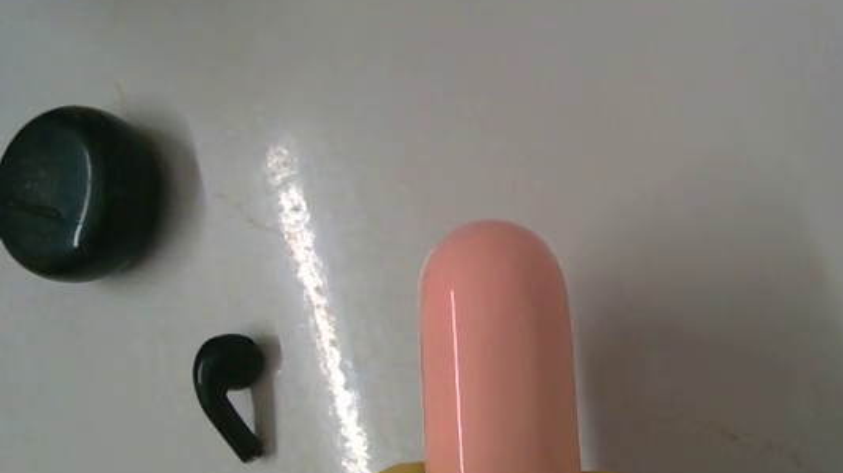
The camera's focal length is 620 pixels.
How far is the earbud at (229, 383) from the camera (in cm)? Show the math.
Real size: about 2.7 cm
Endpoints: (229, 334), (229, 443)
Apparent size = 443 - 334 = 109 px
Depth = focal length * real size / apparent size = 620 * 2.7 / 109 = 15.4 cm
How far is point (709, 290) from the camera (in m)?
0.131
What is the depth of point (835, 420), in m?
0.122
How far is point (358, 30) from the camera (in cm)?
16.2
